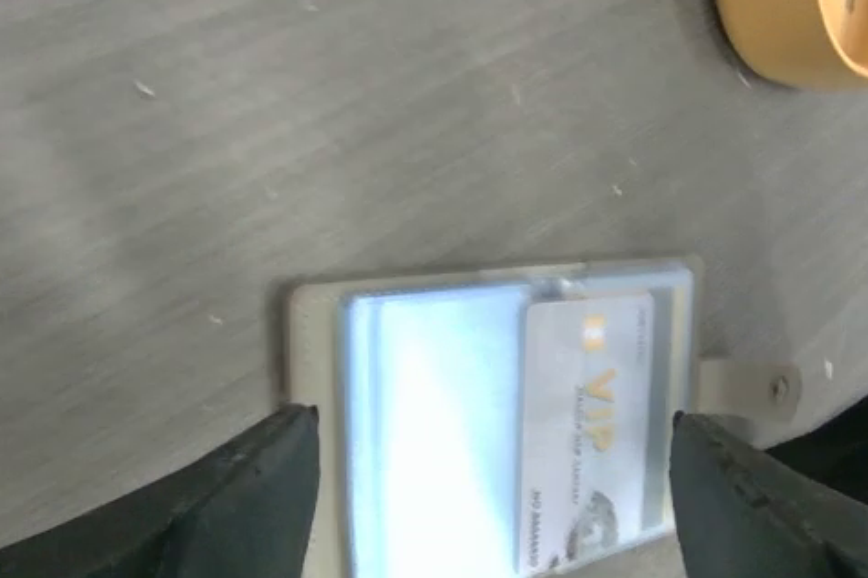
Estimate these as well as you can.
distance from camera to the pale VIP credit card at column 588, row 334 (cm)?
24.4

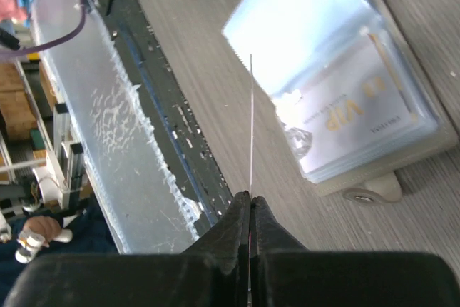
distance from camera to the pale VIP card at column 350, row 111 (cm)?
18.3

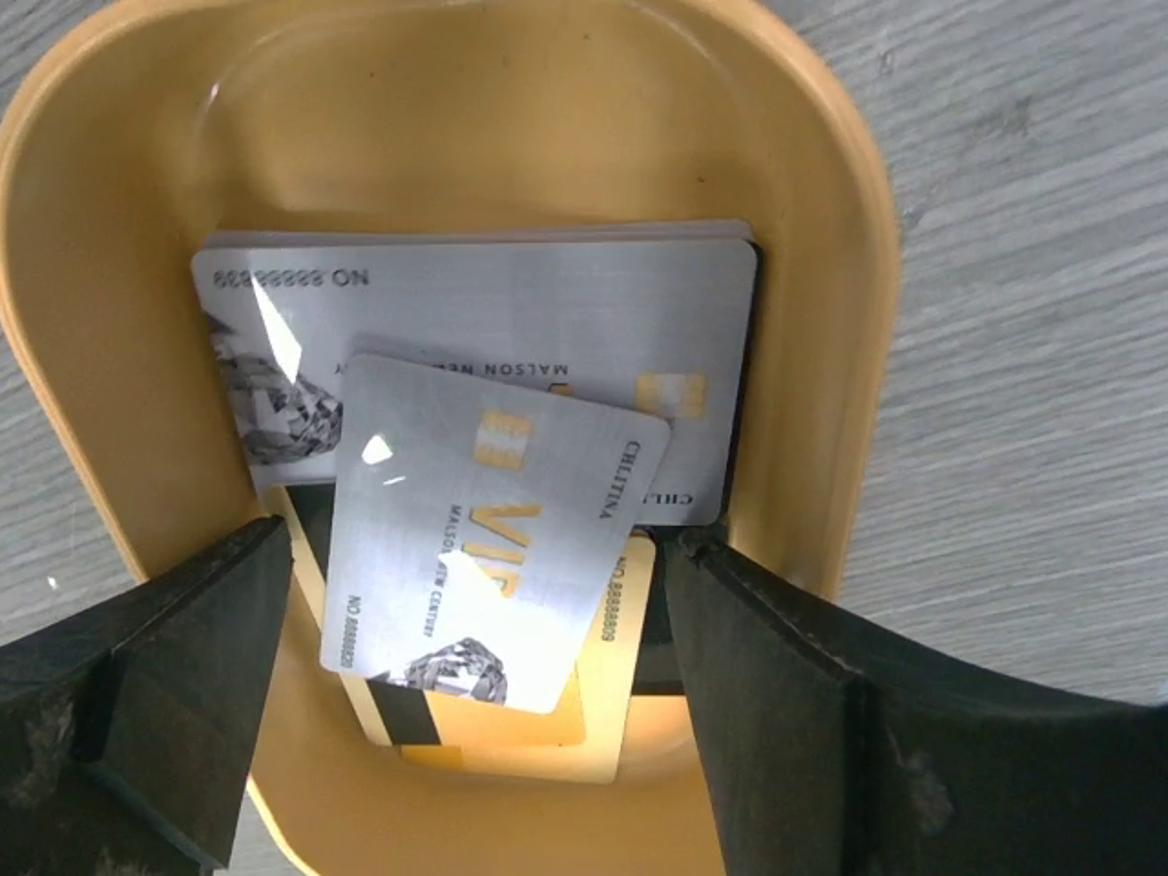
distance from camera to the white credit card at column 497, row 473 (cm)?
13.9

